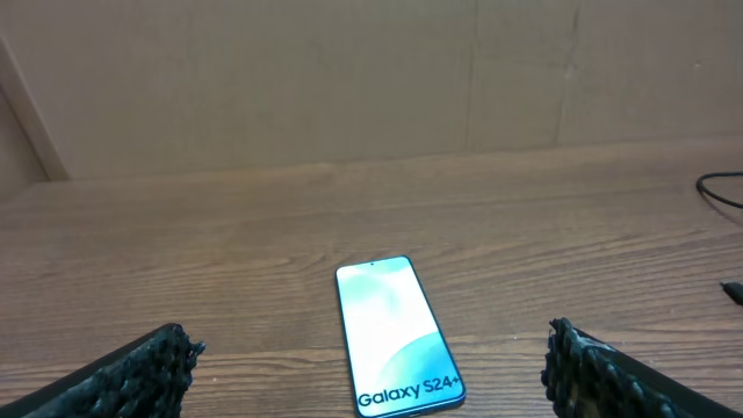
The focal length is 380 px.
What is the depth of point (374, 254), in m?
0.402
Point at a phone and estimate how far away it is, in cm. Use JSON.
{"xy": [406, 377], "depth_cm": 26.3}
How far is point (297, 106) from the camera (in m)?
0.584
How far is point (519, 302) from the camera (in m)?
0.328
